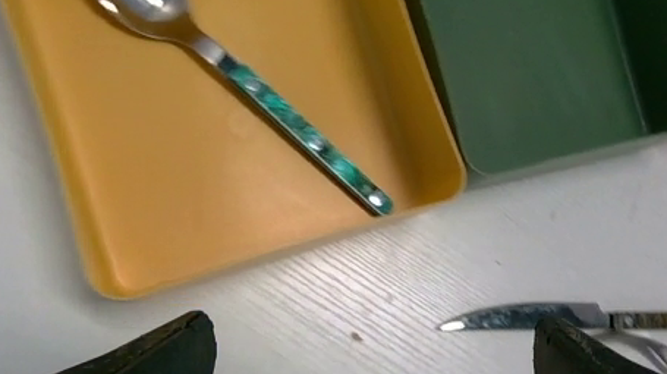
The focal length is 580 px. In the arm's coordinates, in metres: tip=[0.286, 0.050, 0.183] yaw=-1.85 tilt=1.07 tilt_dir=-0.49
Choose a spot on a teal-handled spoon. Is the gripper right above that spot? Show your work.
Teal-handled spoon: at (226, 59)
Spot straight below the gripper: (270, 336)
Gap right in the picture ≈ -0.031 m
Gap up in the picture ≈ 0.149 m
Picture right, in the arm's axes = (cos(yaw), sin(yaw)) = (cos(-1.85), sin(-1.85)) = (-0.276, -0.961)
Picture up, in the arm's axes = (-sin(yaw), cos(yaw)) = (0.961, -0.276)
Move = gap right × picture right + gap up × picture up = -0.031 × (-0.276, -0.961) + 0.149 × (0.961, -0.276) = (0.152, -0.011) m
New position = tip + move = (0.286, 0.050) + (0.152, -0.011) = (0.438, 0.039) m
Distance to move = √(0.152² + (-0.011)²) = 0.152 m
Lined up (within 0.02 m)? 0.152 ≥ 0.02, so no
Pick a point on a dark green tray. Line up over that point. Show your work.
Dark green tray: at (521, 37)
Spot straight below the gripper: (270, 336)
Gap right in the picture ≈ 0.156 m
Gap up in the picture ≈ 0.198 m
Picture right, in the arm's axes = (cos(yaw), sin(yaw)) = (cos(-1.85), sin(-1.85)) = (-0.276, -0.961)
Picture up, in the arm's axes = (-sin(yaw), cos(yaw)) = (0.961, -0.276)
Move = gap right × picture right + gap up × picture up = 0.156 × (-0.276, -0.961) + 0.198 × (0.961, -0.276) = (0.147, -0.205) m
New position = tip + move = (0.286, 0.050) + (0.147, -0.205) = (0.433, -0.155) m
Distance to move = √(0.147² + (-0.205)²) = 0.252 m
Lined up before moving (within 0.02 m)? 0.252 ≥ 0.02, so no
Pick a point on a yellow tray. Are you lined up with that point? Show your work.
Yellow tray: at (154, 257)
Spot straight below the gripper: (270, 336)
Gap right in the picture ≈ -0.061 m
Gap up in the picture ≈ 0.040 m
Picture right, in the arm's axes = (cos(yaw), sin(yaw)) = (cos(-1.85), sin(-1.85)) = (-0.276, -0.961)
Picture up, in the arm's axes = (-sin(yaw), cos(yaw)) = (0.961, -0.276)
Move = gap right × picture right + gap up × picture up = -0.061 × (-0.276, -0.961) + 0.040 × (0.961, -0.276) = (0.055, 0.048) m
New position = tip + move = (0.286, 0.050) + (0.055, 0.048) = (0.341, 0.098) m
Distance to move = √(0.055² + 0.048²) = 0.073 m
Lined up (within 0.02 m)? 0.073 ≥ 0.02, so no
